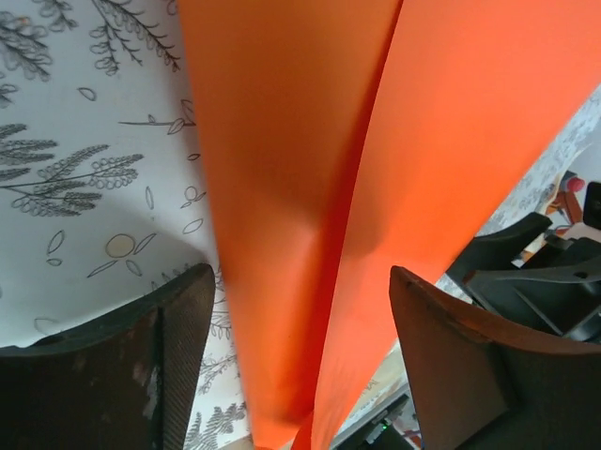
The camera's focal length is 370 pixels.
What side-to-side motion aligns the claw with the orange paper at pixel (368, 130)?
right by 1.0in
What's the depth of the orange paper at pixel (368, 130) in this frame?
approximately 5.7in
